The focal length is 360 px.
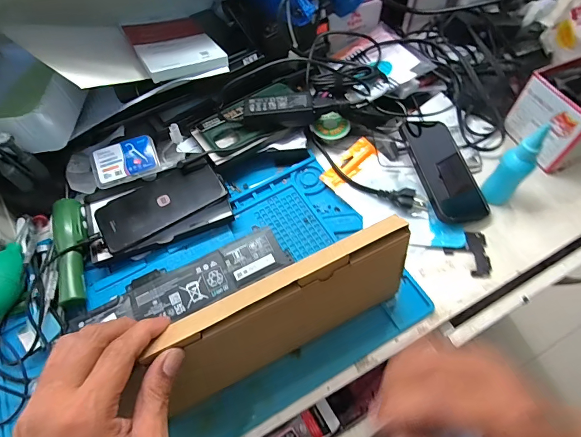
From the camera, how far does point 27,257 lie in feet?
1.380

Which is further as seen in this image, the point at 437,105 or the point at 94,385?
the point at 437,105

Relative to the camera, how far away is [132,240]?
0.421m

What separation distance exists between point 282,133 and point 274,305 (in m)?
0.282

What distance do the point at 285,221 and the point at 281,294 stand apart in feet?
0.596

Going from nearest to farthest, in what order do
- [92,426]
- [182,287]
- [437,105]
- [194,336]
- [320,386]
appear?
1. [92,426]
2. [194,336]
3. [320,386]
4. [182,287]
5. [437,105]

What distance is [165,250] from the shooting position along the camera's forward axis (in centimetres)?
45.1

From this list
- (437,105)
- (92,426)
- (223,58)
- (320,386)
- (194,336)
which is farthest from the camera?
(437,105)

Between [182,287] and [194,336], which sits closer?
[194,336]

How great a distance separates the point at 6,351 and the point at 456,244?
1.742 ft

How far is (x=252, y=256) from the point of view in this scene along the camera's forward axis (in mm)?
435

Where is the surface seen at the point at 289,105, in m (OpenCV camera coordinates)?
(-0.002, -0.152, 0.479)

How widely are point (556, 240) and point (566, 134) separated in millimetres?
128

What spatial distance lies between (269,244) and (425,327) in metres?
0.198

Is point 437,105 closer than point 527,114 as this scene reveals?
No

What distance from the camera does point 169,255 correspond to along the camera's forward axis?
44.2cm

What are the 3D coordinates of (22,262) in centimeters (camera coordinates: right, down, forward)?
(-31.7, 5.1, 41.5)

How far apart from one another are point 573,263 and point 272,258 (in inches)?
14.14

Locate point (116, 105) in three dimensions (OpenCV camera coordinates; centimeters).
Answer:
(-24.3, -15.8, 49.0)

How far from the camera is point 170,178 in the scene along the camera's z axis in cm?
47.1

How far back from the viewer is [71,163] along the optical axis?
49.3cm

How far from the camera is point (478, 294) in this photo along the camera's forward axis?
416mm

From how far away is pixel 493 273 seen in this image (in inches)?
16.70
